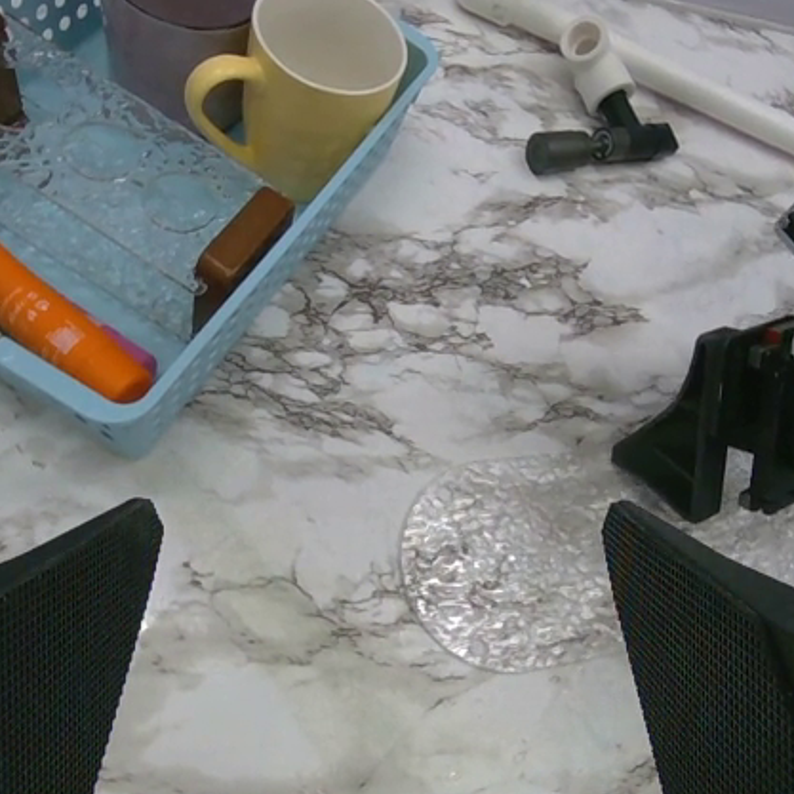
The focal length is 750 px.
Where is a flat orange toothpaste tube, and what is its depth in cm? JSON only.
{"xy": [19, 301], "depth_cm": 33.3}
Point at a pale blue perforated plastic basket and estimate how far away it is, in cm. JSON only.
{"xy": [139, 421], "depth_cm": 31.0}
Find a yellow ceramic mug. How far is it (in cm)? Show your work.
Location: (313, 73)
Edge pixels: (250, 38), (370, 133)
Size in pixels = sqrt((370 - 250)^2 + (133 - 38)^2) = 153 px
Real size ≈ 7.4 cm
Depth = focal length * real size / size in pixels = 750 * 7.4 / 153 = 36.3 cm
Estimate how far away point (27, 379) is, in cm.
29.5
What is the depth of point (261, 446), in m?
0.400
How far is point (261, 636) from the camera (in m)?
0.363
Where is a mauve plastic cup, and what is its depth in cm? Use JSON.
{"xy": [170, 6], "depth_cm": 38.3}
